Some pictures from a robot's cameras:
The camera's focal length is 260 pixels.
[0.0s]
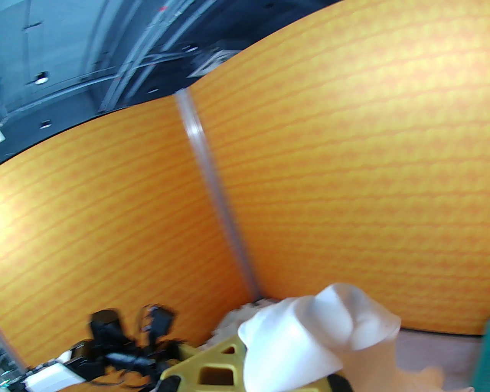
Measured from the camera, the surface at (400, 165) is 19 in away.
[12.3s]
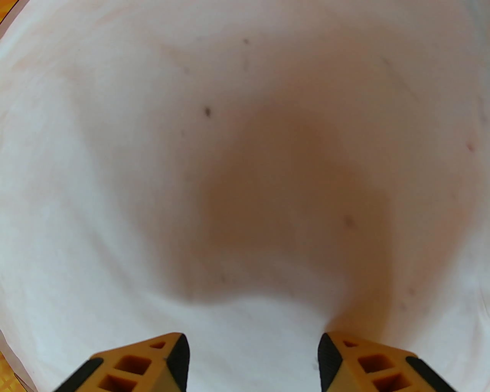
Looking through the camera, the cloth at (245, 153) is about 4 in away.
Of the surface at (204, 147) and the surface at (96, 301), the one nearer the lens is the surface at (204, 147).
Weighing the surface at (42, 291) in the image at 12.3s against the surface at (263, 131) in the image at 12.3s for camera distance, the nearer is the surface at (263, 131) in the image at 12.3s.
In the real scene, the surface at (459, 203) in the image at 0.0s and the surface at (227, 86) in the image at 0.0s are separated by 28 in, point to point.
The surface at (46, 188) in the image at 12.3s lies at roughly 5 in from the camera.
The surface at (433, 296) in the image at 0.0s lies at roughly 20 in from the camera.
